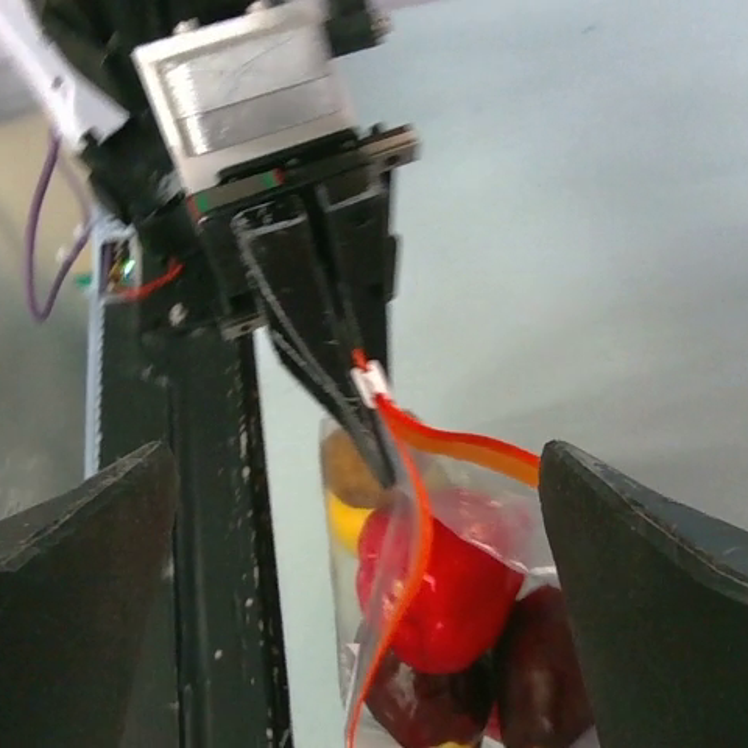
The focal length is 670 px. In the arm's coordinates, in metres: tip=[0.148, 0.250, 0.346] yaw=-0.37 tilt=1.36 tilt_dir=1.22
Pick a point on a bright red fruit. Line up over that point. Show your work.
Bright red fruit: at (452, 624)
Where the gripper would land: (387, 562)
Gap right in the picture ≈ 0.024 m
Gap up in the picture ≈ -0.020 m
Picture right, in the arm's axes = (cos(yaw), sin(yaw)) = (cos(-0.37), sin(-0.37)) = (0.932, -0.362)
Picture up, in the arm's axes = (-sin(yaw), cos(yaw)) = (0.362, 0.932)
Move = gap right * picture right + gap up * picture up = 0.024 * (0.932, -0.362) + (-0.020) * (0.362, 0.932) = (0.015, -0.027) m
New position = tip + move = (0.148, 0.250) + (0.015, -0.027) = (0.163, 0.223) m
Distance to move = sqrt(0.015^2 + (-0.027)^2) = 0.031 m
Lined up already (within 0.02 m)? 0.031 >= 0.02, so no
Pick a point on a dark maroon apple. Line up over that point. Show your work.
Dark maroon apple: at (544, 709)
Where the gripper would land: (387, 562)
Gap right in the picture ≈ 0.061 m
Gap up in the picture ≈ -0.050 m
Picture right, in the arm's axes = (cos(yaw), sin(yaw)) = (cos(-0.37), sin(-0.37)) = (0.932, -0.362)
Picture up, in the arm's axes = (-sin(yaw), cos(yaw)) = (0.362, 0.932)
Move = gap right * picture right + gap up * picture up = 0.061 * (0.932, -0.362) + (-0.050) * (0.362, 0.932) = (0.039, -0.069) m
New position = tip + move = (0.148, 0.250) + (0.039, -0.069) = (0.187, 0.181) m
Distance to move = sqrt(0.039^2 + (-0.069)^2) = 0.079 m
Lined up already (within 0.02 m)? 0.079 >= 0.02, so no
